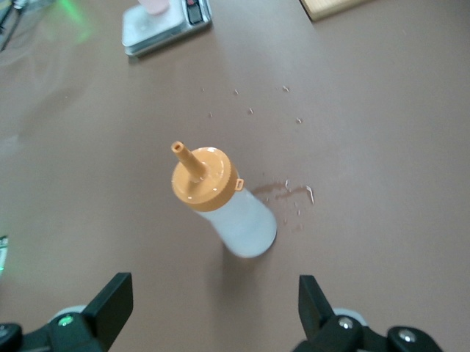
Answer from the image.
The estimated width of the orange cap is 52 mm.
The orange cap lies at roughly 220 mm from the camera.
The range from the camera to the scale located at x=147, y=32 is 592 mm.
